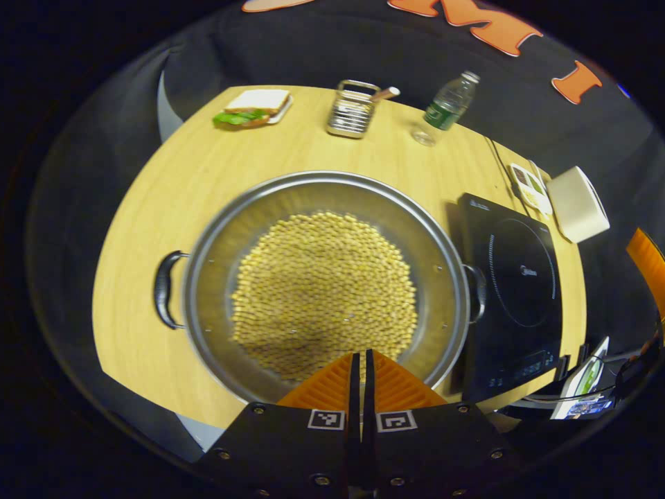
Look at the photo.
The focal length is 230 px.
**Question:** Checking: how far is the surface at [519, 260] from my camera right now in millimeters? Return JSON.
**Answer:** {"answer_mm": 257}

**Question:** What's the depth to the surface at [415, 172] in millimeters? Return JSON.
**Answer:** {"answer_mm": 356}

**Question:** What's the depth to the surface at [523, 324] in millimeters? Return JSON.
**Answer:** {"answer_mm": 219}

